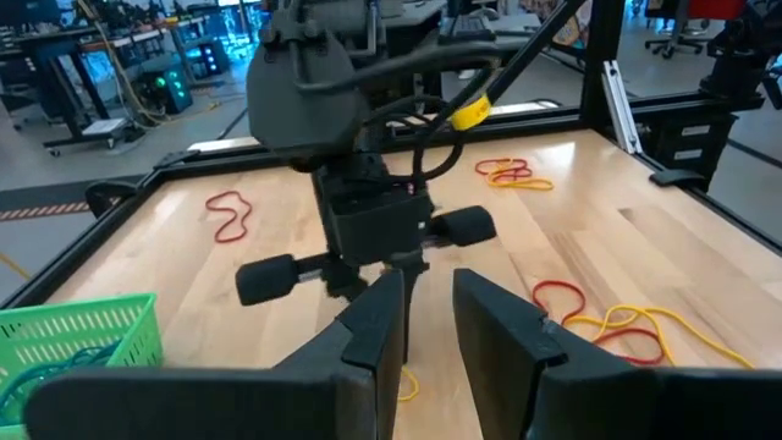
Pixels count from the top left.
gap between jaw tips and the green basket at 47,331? Around 371 mm.
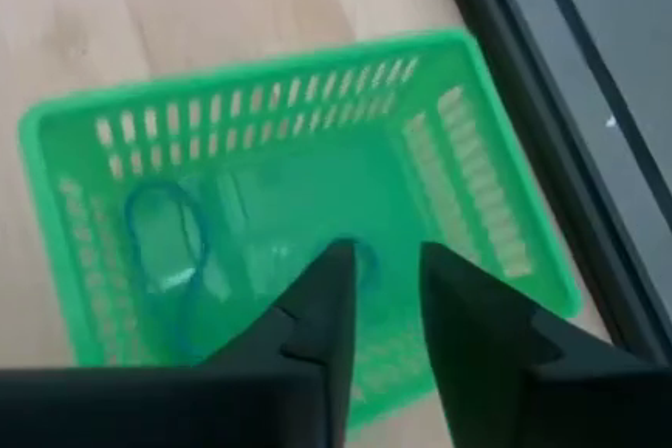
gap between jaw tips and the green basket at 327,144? Around 114 mm.
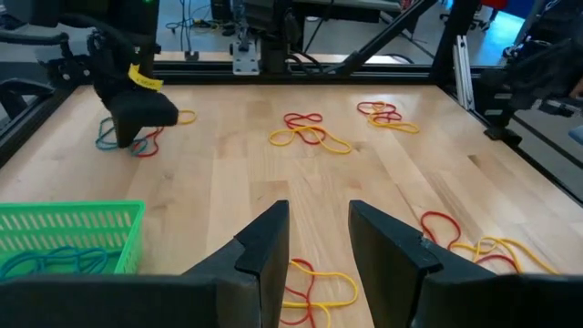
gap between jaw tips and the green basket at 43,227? Around 278 mm.
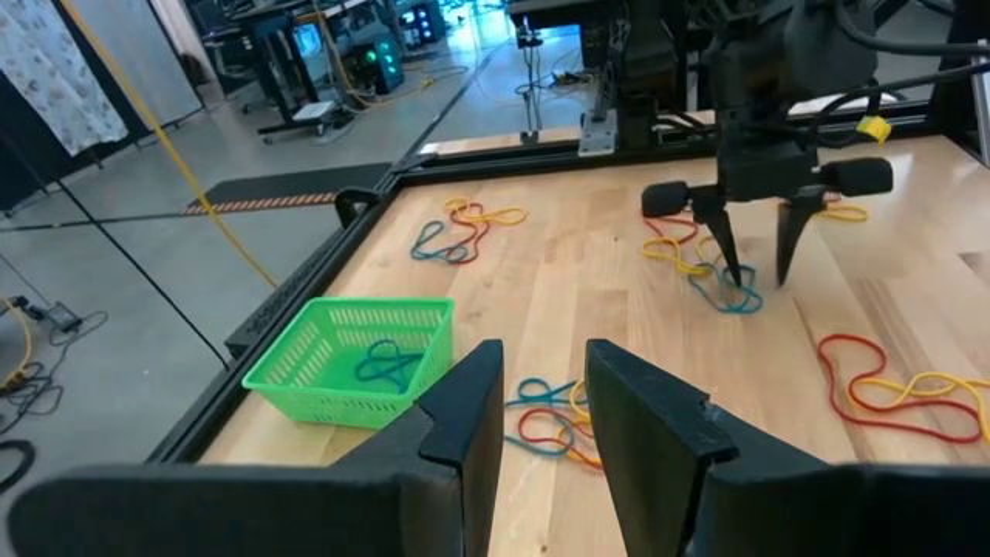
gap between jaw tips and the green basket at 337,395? Around 295 mm.
